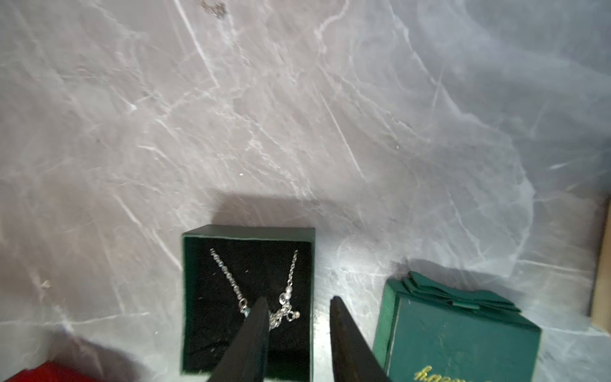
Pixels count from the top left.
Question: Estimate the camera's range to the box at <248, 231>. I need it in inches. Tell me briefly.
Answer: Seen from the camera, the box at <248, 231> lies at a depth of 5.8 inches.

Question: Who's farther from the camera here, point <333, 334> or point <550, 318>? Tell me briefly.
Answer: Between point <333, 334> and point <550, 318>, the object deeper in the scene is point <550, 318>.

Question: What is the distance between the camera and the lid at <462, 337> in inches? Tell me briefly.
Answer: The depth of the lid at <462, 337> is 5.2 inches.

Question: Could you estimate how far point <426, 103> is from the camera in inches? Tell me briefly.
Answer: From the viewpoint of this photo, point <426, 103> is 6.0 inches away.

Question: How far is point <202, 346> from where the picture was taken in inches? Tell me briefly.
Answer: Point <202, 346> lies at roughly 5.6 inches from the camera.

